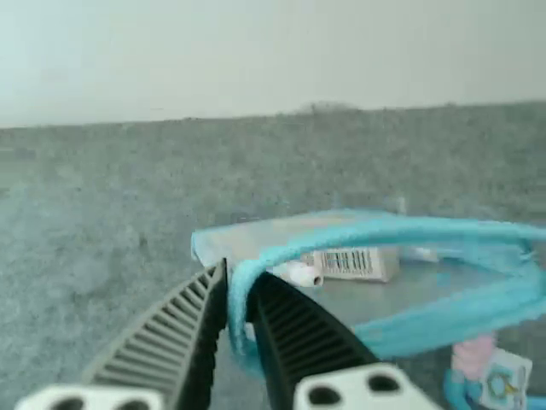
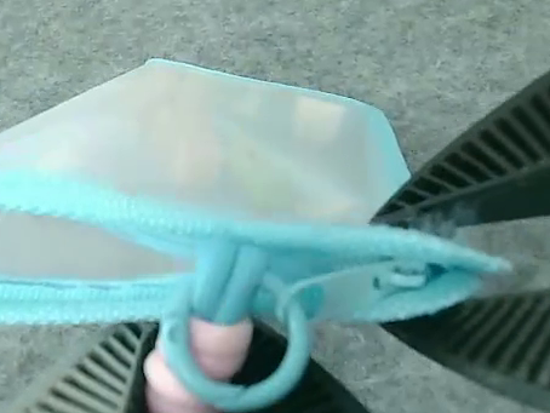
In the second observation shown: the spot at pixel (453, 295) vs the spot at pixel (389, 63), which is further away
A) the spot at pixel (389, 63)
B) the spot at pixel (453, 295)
A) the spot at pixel (389, 63)
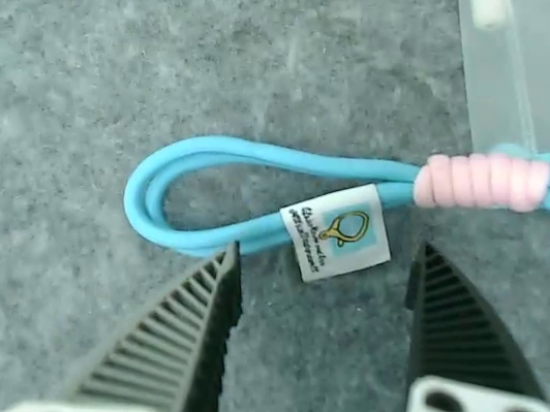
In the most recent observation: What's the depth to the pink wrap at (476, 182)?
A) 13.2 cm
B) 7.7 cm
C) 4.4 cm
A) 13.2 cm
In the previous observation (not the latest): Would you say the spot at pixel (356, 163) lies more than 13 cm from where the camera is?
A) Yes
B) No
A) Yes
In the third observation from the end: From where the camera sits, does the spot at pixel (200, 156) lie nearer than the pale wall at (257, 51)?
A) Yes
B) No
A) Yes
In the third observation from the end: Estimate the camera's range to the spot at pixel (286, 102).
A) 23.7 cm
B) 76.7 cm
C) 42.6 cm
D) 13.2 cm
C) 42.6 cm
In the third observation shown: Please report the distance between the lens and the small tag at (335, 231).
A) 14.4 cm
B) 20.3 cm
A) 14.4 cm
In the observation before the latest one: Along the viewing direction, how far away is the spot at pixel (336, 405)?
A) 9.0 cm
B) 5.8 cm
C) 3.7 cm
A) 9.0 cm
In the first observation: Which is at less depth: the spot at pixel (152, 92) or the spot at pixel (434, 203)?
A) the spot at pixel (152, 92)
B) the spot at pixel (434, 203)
B) the spot at pixel (434, 203)
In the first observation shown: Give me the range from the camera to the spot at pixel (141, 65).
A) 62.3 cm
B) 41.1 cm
B) 41.1 cm
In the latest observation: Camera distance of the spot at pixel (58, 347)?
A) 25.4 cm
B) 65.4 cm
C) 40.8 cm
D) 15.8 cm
D) 15.8 cm
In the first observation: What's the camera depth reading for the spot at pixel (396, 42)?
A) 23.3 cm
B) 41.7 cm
B) 41.7 cm
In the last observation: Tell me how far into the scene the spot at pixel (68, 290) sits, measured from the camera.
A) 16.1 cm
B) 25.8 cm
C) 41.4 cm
A) 16.1 cm
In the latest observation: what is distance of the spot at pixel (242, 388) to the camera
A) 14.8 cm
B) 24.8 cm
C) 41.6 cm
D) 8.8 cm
A) 14.8 cm
